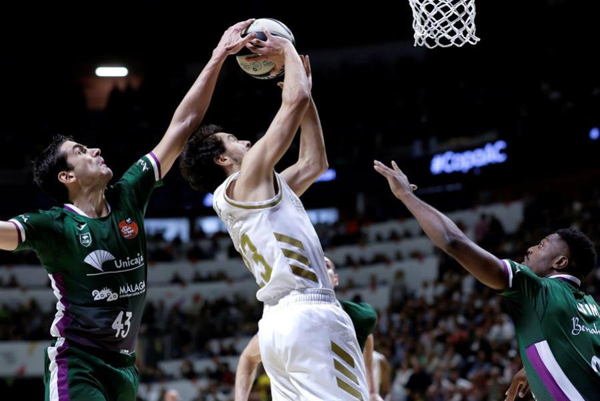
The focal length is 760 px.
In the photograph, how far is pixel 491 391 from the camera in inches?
445

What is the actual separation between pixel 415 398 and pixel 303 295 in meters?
8.85

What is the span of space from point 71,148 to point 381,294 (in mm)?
13533

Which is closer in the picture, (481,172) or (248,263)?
(248,263)

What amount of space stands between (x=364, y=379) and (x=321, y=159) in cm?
151

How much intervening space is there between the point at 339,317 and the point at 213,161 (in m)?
1.19

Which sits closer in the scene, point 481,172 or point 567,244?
point 567,244

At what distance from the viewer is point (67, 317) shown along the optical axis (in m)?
4.34

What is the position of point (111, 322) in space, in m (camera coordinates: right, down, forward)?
(-1.08, 0.70, 4.35)

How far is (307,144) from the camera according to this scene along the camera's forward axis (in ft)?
15.9

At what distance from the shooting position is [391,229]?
20531 mm

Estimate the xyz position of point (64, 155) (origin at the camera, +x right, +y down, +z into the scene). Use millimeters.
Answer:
(-1419, -269, 4594)

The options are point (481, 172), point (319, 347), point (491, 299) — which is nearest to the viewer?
point (319, 347)

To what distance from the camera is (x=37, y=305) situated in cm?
1817

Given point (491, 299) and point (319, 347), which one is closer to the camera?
point (319, 347)

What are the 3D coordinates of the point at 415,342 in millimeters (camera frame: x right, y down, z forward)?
(2198, 2715, 14586)

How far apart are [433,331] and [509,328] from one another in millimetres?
1843

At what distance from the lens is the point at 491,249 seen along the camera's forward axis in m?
17.0

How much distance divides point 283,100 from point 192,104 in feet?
3.38

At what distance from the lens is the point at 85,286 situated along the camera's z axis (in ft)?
14.2

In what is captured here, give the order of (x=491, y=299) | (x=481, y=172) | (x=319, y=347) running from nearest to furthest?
(x=319, y=347), (x=491, y=299), (x=481, y=172)

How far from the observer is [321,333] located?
12.6ft

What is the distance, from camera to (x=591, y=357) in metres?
4.12
